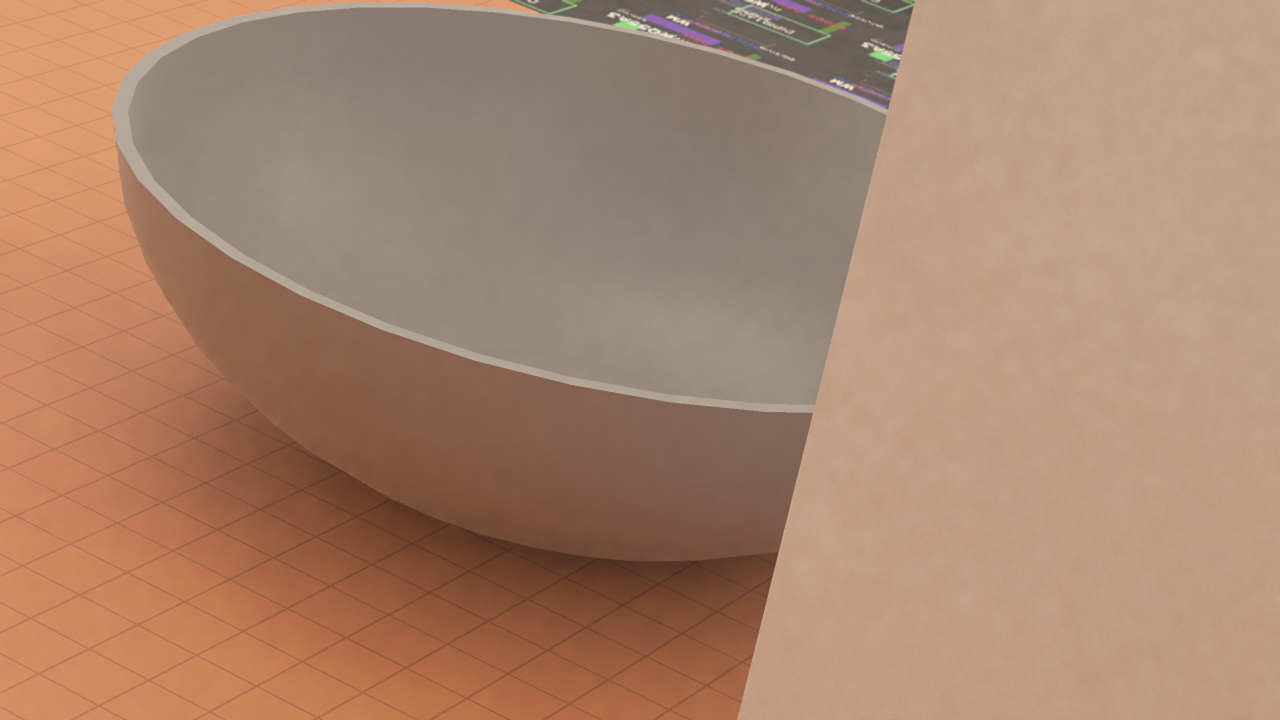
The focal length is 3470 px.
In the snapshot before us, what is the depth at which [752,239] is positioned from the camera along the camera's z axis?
0.730 metres

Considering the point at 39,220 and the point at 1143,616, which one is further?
the point at 39,220

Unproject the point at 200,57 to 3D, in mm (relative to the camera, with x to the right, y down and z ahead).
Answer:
(-86, -59, 682)

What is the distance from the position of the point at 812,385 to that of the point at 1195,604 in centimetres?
30.4

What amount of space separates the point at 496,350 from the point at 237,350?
0.111 metres

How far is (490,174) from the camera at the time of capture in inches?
28.78

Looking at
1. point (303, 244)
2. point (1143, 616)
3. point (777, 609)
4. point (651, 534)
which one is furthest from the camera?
point (303, 244)

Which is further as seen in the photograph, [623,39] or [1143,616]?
[623,39]

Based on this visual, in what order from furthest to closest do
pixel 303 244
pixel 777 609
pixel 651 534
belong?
1. pixel 303 244
2. pixel 651 534
3. pixel 777 609

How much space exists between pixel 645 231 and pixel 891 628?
30.0cm

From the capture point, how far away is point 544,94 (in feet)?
2.416

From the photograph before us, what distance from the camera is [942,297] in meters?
0.427

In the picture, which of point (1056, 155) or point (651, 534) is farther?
point (651, 534)

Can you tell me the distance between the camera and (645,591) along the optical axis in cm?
63.0

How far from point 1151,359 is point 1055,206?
0.074ft

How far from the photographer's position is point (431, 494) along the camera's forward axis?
1.973 ft

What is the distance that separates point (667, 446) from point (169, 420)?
0.122 metres

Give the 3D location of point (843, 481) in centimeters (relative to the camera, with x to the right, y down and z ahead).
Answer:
(2.6, 1.6, 44.5)

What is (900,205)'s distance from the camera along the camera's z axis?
43.1cm

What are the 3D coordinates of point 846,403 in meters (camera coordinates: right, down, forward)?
(0.026, 0.006, 0.443)

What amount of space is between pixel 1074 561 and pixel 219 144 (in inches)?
12.27

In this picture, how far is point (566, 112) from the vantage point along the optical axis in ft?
2.419

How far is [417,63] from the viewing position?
0.726 m
